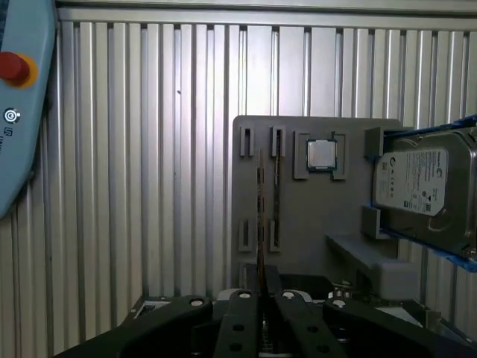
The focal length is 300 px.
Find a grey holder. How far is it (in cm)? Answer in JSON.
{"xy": [313, 216], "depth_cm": 35.9}
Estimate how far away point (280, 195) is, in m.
0.356
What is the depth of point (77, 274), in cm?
36.3
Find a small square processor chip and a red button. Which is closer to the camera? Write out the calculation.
Small square processor chip: pixel (322, 154), depth: about 34.3 cm
Red button: pixel (13, 67), depth: about 29.8 cm
Comparison: 29.8 < 34.3
Closer: red button
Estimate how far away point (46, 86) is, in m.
0.329
